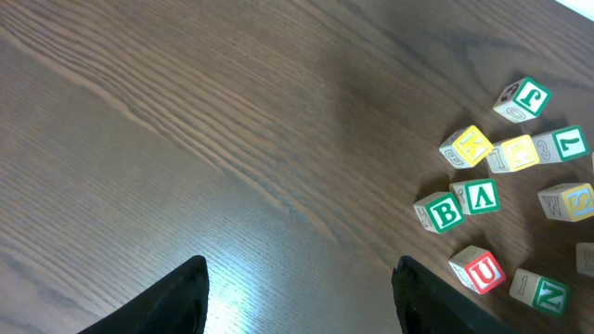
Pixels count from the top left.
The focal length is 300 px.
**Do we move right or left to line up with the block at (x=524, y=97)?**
right

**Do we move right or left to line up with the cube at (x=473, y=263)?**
right

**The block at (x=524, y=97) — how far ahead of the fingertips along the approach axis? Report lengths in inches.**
approximately 9 inches

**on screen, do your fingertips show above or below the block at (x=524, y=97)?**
below

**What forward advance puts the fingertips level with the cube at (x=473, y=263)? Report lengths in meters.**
approximately 0.14 meters

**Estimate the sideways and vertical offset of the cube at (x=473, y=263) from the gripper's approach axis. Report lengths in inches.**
6 inches to the right, then 5 inches down

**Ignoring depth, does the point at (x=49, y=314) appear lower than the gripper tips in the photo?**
yes

